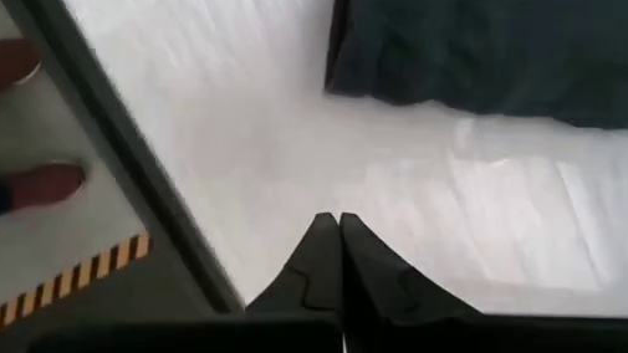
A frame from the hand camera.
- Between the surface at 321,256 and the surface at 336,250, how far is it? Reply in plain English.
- The Euclidean distance from the surface at 336,250 to the surface at 321,256 measures 0.5 cm.
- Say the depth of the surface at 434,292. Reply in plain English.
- The z-distance from the camera to the surface at 434,292 is 6.6 cm.
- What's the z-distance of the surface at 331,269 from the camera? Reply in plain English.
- The camera sees the surface at 331,269 at a depth of 7.3 cm.
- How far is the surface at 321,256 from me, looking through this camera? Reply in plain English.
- The distance from the camera to the surface at 321,256 comes out to 7.8 cm.
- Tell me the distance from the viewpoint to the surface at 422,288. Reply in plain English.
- The distance from the camera to the surface at 422,288 comes out to 6.7 cm.
